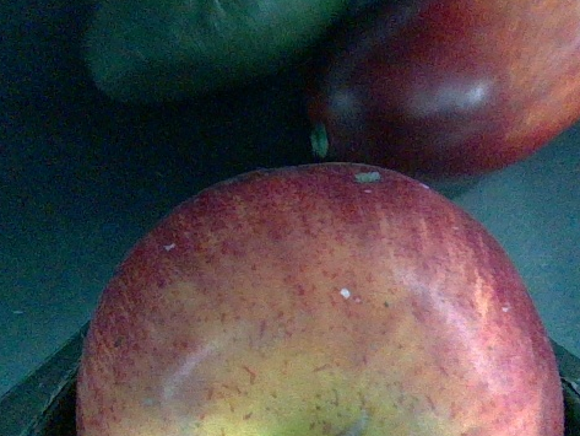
The dark green oval fruit at (211, 1): lateral and vertical shift needed to align the TCP? -> Left: 2.3 centimeters; up: 5.5 centimeters
Say the depth of the apple at (318, 339). -> 5.6 centimeters
What's the approach-axis offset to the dark green oval fruit at (211, 1) from the fingertips? -> 6.2 centimeters
